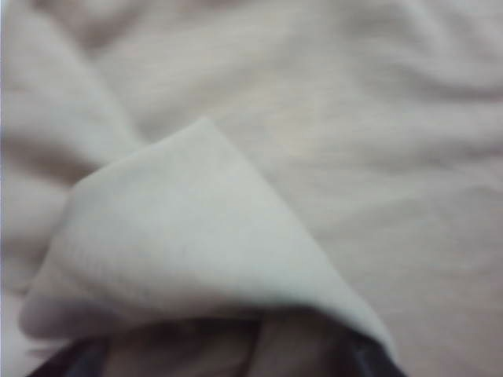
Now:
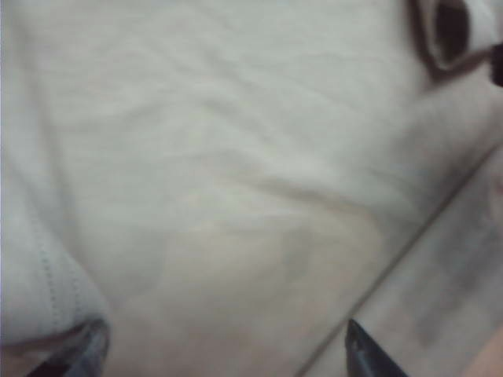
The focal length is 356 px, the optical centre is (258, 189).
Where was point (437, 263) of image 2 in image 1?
out of view
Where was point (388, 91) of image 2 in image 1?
out of view
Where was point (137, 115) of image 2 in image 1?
[481, 275]
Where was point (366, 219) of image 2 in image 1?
out of view
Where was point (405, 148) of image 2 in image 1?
out of view
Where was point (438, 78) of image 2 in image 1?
out of view
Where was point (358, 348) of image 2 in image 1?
on the gripper
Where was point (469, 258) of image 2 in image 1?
out of view
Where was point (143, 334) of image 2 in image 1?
out of view
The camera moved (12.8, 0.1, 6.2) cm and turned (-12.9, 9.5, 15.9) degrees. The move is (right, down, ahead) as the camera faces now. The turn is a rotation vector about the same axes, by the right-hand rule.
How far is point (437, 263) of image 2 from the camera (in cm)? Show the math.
Same point in image 1: out of view, so can't triangulate
Depth by eye ≈ 21.9 cm
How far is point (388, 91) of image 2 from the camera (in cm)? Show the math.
Same point in image 1: out of view, so can't triangulate
Depth by eye ≈ 19.4 cm
